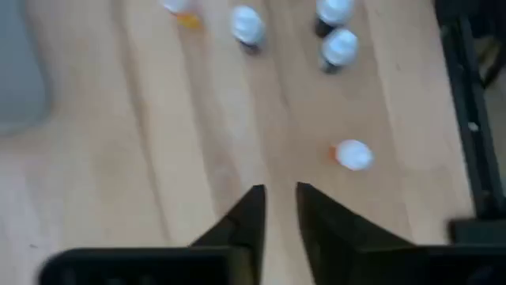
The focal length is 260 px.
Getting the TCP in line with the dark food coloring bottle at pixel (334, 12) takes 3.6 centimeters to the right and 7.7 centimeters up.
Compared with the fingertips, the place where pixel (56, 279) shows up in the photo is lower.
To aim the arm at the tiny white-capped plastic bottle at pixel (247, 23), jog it 1.5 centimeters to the left and 7.1 centimeters up.
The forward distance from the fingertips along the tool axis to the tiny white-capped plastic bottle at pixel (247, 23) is 6.6 centimeters.
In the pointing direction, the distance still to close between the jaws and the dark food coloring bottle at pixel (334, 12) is 6.8 centimeters.
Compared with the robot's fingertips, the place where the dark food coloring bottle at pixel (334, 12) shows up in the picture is higher.
